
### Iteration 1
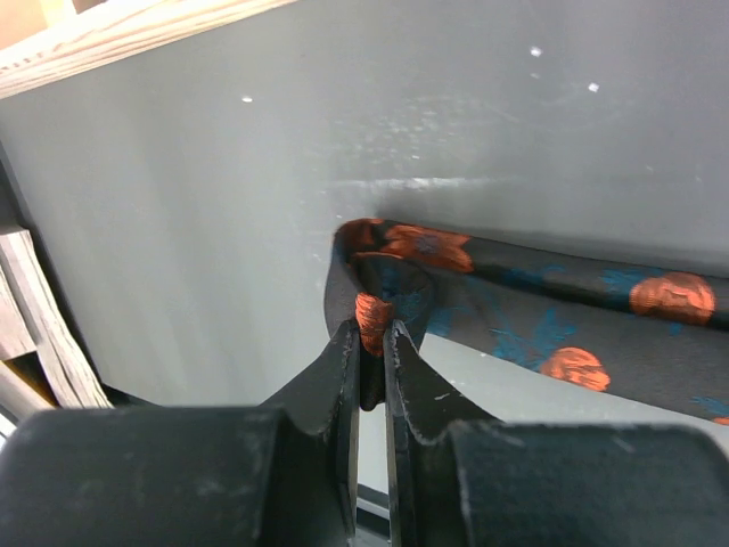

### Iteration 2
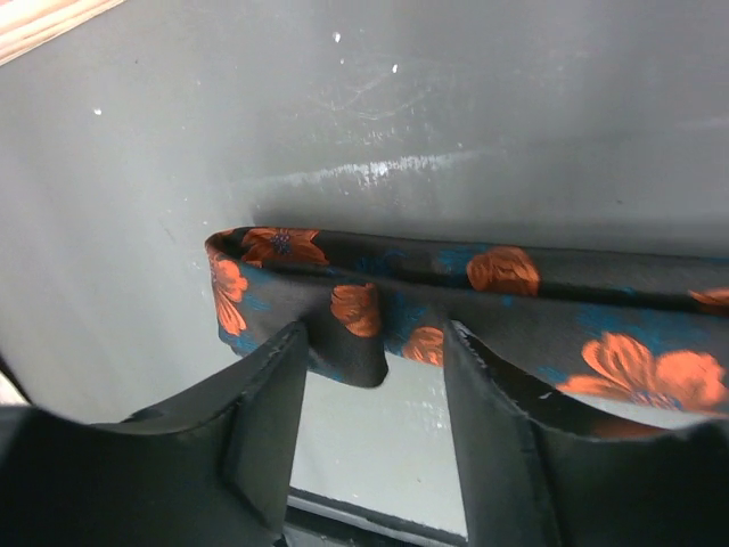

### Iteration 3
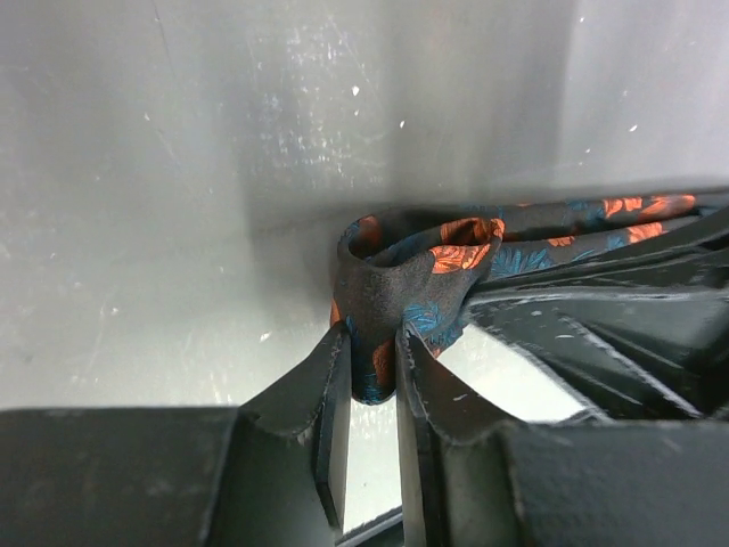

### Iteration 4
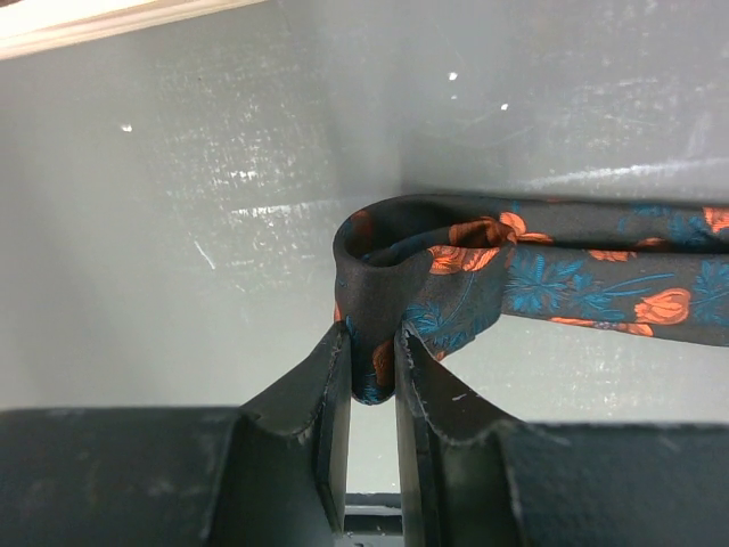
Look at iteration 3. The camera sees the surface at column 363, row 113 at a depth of 148 mm.
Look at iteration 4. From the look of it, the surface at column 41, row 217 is 204 mm from the camera.
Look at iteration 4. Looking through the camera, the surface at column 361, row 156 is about 173 mm away.
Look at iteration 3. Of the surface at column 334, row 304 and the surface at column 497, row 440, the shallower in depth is the surface at column 497, row 440.
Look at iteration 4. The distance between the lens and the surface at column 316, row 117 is 167 mm.
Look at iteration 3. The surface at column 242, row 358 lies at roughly 166 mm from the camera.
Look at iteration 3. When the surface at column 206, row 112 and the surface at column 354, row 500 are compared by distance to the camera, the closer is the surface at column 206, row 112.
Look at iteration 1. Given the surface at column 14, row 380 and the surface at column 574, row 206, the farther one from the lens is the surface at column 14, row 380.
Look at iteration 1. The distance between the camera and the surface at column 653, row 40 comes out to 124 mm.
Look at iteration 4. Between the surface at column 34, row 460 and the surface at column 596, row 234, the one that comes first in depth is the surface at column 34, row 460.
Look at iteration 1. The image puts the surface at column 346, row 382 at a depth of 93 mm.
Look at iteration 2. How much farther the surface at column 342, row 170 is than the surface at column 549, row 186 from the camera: 29 mm.
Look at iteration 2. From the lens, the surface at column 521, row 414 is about 73 mm away.
